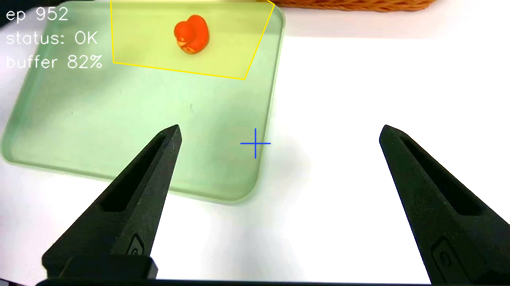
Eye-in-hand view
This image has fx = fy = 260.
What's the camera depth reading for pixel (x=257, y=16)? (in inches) around 14.0 inches
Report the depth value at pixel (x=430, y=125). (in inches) around 11.2 inches
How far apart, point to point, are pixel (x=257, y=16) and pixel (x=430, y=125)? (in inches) around 10.2 inches
